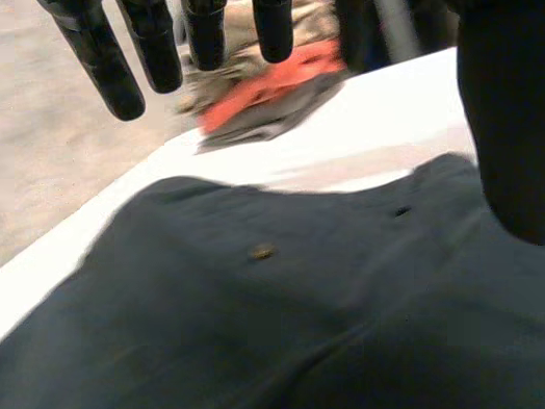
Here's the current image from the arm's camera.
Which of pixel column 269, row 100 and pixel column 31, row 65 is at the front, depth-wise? pixel column 269, row 100
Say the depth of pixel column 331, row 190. 37.4 cm
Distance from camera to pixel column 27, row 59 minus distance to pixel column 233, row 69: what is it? 15.6 cm
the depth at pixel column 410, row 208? 29.7 cm
